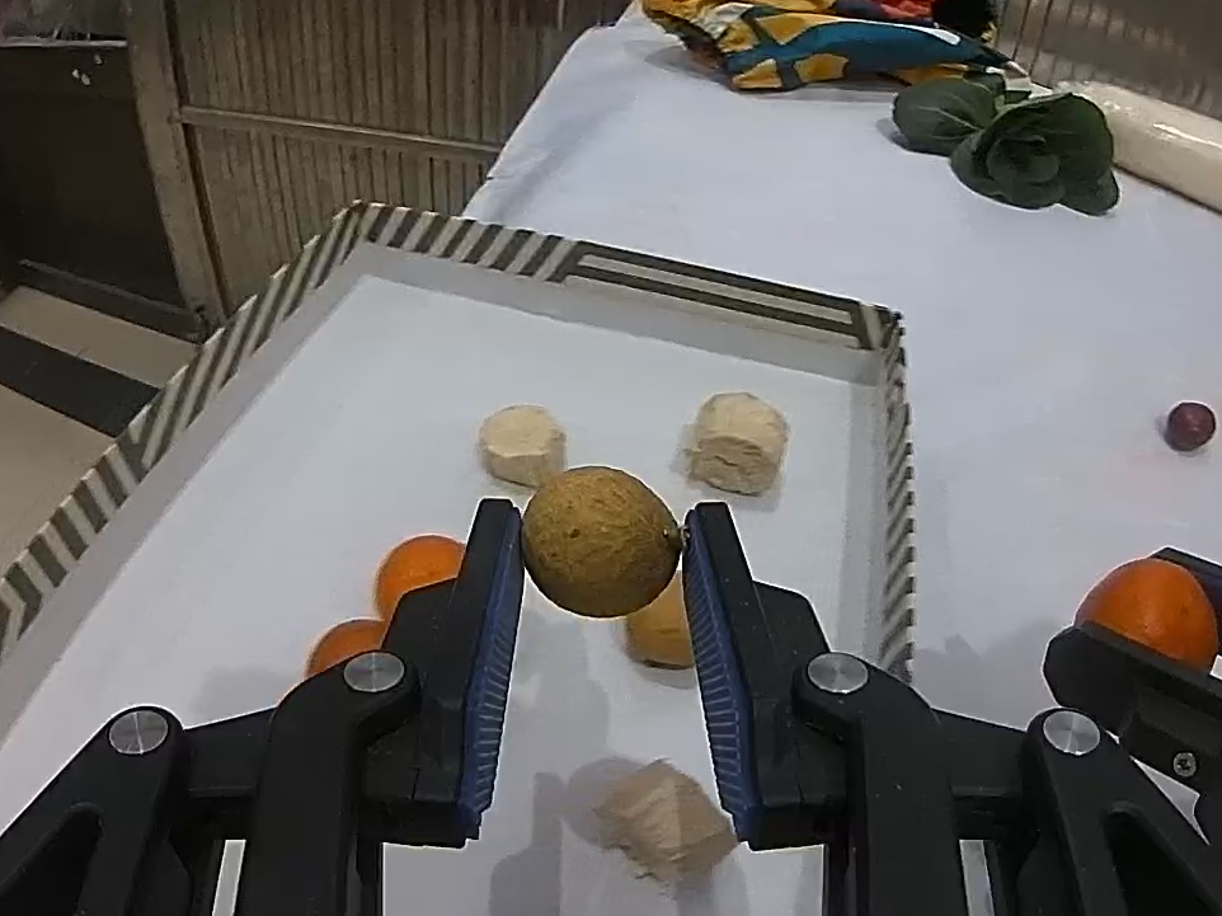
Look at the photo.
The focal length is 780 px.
A gripper closing on the small tan round fruit @ (x=597, y=531) needs an opening of about 2.3 centimeters.
The depth at the brown round fruit @ (x=1190, y=422) is 27.1 centimeters.
